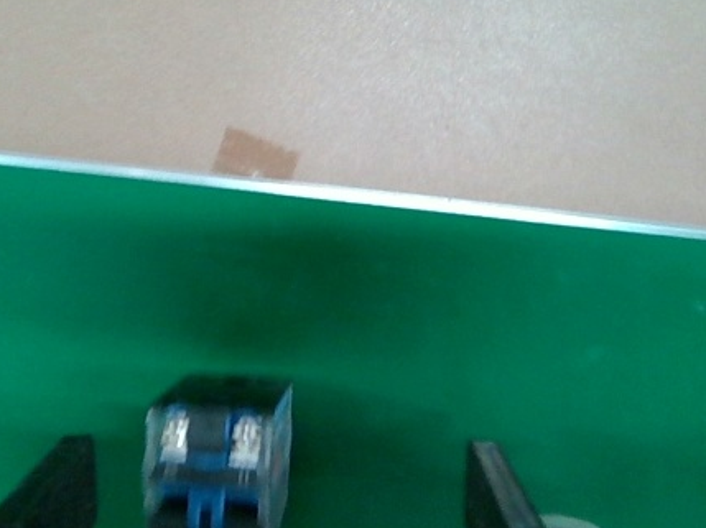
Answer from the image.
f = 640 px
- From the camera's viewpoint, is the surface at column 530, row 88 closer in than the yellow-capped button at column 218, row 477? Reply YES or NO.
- NO
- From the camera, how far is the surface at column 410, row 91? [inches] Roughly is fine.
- I'd estimate 9 in.
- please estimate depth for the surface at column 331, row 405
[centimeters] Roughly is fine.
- The surface at column 331, row 405 sits about 17 cm away.
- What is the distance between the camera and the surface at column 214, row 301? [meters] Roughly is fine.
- Maybe 0.17 m.
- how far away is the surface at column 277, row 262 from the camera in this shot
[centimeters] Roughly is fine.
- Estimated at 17 cm.
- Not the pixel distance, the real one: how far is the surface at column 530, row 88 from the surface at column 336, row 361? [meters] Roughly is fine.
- Roughly 0.12 m in a straight line.
